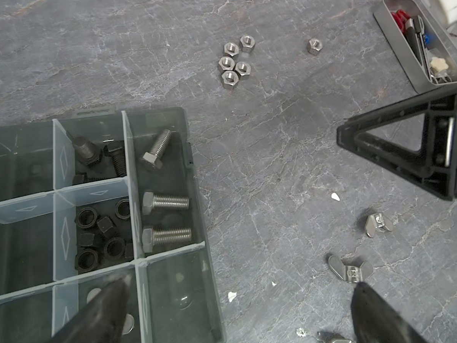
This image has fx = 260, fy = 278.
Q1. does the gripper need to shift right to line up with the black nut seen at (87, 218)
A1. no

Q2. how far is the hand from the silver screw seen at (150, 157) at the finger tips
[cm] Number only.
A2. 22.7

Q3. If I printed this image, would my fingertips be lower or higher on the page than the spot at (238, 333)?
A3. higher

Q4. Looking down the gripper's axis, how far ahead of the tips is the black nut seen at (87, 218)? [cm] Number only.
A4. 15.5

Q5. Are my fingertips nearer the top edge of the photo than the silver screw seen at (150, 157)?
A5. no

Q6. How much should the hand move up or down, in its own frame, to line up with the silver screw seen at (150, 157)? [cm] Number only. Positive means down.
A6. 5.5

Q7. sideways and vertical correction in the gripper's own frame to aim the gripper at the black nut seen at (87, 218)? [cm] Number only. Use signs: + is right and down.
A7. [-16.2, 10.2]

